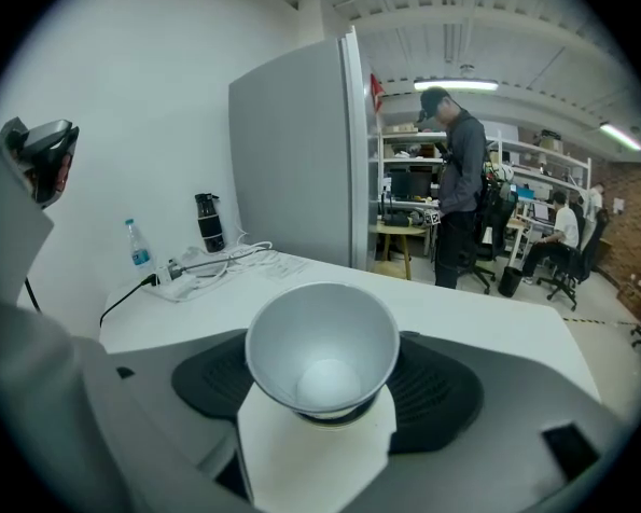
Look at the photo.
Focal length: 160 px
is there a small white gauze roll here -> No.
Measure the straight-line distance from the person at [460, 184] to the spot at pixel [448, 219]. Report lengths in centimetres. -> 22.1 cm.
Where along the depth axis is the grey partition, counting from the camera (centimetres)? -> 47.8 cm.
